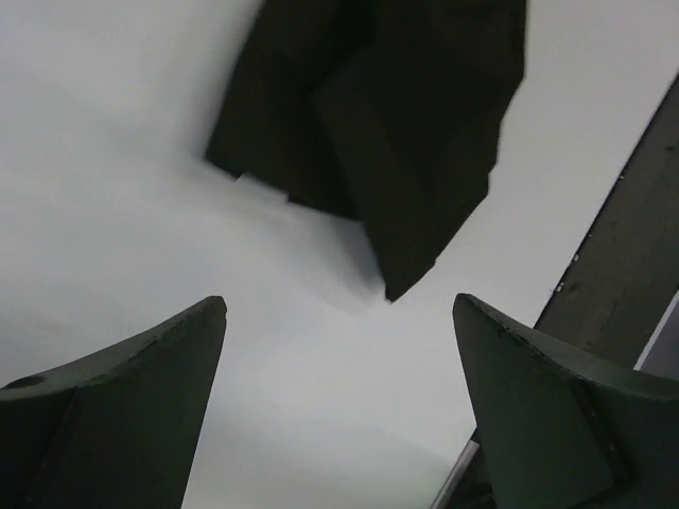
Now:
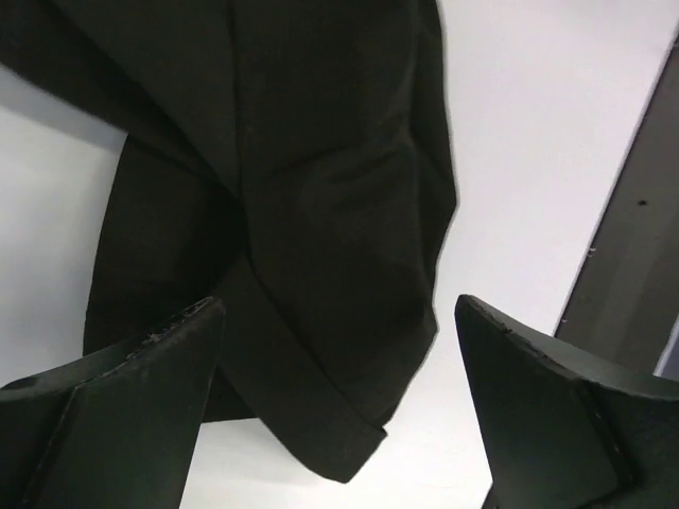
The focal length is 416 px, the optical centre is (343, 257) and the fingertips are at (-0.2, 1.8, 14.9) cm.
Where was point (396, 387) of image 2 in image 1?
[456, 220]
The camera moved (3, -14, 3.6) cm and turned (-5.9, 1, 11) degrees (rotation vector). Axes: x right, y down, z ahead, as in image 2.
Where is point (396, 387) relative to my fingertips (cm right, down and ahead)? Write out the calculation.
Match in image 1: (456, 220)
Lens distortion: small
With the camera's turn undone = (456, 220) rotated by (5.9, -1, -11) degrees = (437, 156)
Shift in y = 156 - 387 = -231 px
Pixels from centre = 156 - 257 = -101 px
Depth = (focal length * move down - pixels from centre * move ahead) / shift = (416 * (-14) - (-101) * 3.6) / (-231) = (-5824 - (-363.6)) / (-231) = -5460.4 / (-231) = 23.6 cm
Right of the camera = (x - centre x) * depth / focal length = (396 - 343) * 23.6 / 416 = 3.0 cm
Down from the camera = (y - centre y) * depth / focal length = (387 - 257) * 23.6 / 416 = 7.4 cm
Offset = (right, down, depth) - fingertips = (3.0, 7.4, 23.6) - (-0.2, 1.8, 14.9) = (3.2, 5.6, 8.7) cm
Between the fingers? no
